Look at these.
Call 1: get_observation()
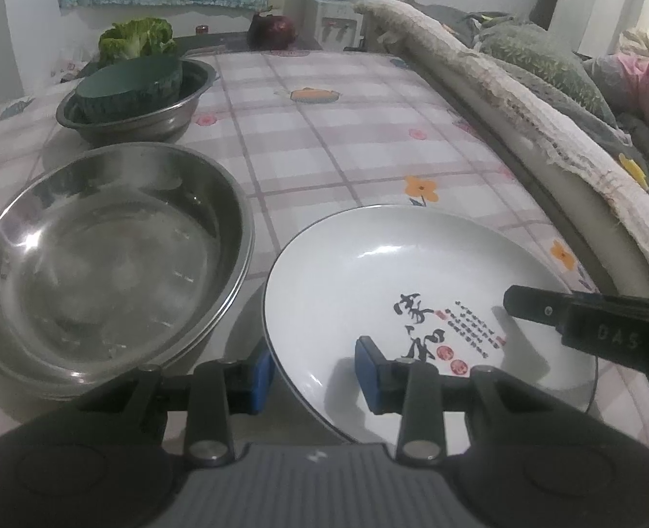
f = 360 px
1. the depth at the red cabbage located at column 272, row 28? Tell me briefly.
57.9 centimetres from the camera.
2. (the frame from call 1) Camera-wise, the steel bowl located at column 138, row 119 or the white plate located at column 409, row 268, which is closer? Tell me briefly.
The white plate is the nearer one.
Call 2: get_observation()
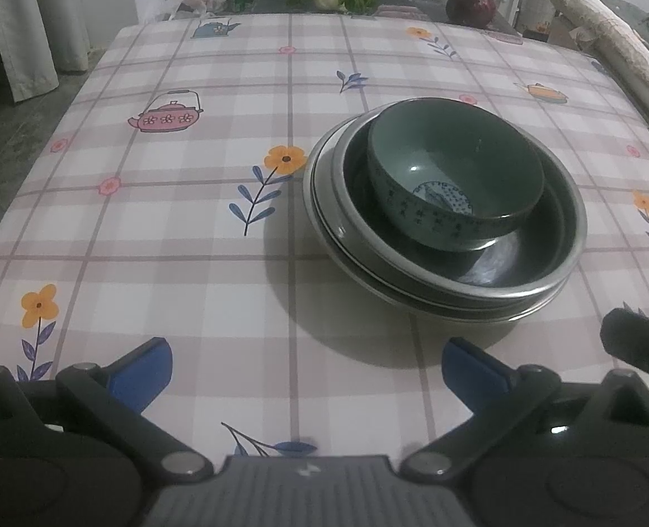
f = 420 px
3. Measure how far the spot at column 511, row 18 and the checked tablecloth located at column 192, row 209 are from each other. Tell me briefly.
approx 211.8 centimetres
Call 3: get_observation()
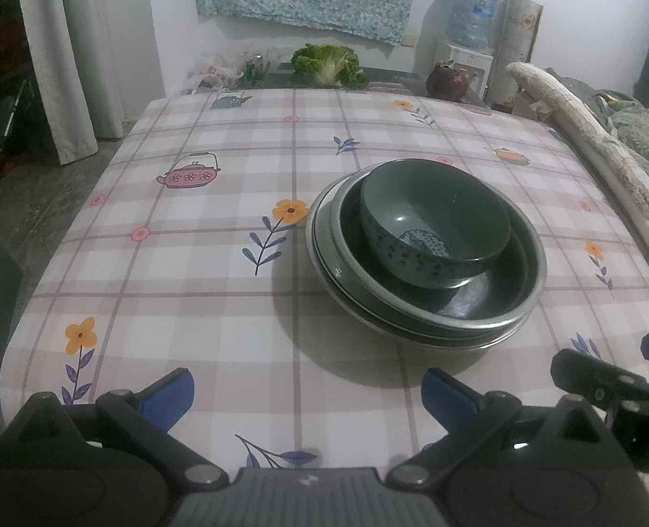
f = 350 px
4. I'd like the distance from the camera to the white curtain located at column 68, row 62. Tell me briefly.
Depth: 98.9 centimetres.
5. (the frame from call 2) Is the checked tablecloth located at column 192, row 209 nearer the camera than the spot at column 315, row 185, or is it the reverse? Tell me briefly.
The spot at column 315, row 185 is the nearer one.
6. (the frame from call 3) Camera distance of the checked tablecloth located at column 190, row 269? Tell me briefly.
Roughly 28.2 centimetres from the viewpoint.
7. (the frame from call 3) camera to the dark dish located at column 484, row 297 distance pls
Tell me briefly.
I'd estimate 26.5 centimetres.
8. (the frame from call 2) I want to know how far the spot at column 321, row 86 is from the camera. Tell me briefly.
Roughly 40.9 centimetres from the viewpoint.
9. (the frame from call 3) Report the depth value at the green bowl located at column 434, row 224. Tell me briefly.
29.8 centimetres, roughly.
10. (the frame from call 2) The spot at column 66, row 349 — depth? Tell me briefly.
Roughly 22.1 centimetres.
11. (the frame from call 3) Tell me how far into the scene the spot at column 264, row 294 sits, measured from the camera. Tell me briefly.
Looks like 26.9 centimetres.
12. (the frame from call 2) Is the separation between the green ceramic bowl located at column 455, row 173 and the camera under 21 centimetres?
no
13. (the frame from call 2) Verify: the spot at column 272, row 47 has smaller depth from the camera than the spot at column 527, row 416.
no
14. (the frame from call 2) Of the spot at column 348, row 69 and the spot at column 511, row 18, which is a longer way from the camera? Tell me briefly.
Farther: the spot at column 511, row 18
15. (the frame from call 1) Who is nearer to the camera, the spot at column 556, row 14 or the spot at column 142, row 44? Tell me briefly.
The spot at column 142, row 44 is closest.
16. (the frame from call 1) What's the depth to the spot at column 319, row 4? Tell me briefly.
I'd estimate 151.4 centimetres.
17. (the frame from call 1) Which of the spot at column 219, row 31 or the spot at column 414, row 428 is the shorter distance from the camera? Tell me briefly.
The spot at column 414, row 428 is nearer.
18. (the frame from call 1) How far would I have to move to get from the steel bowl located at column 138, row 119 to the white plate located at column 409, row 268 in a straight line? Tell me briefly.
Somewhere around 24.4 centimetres.
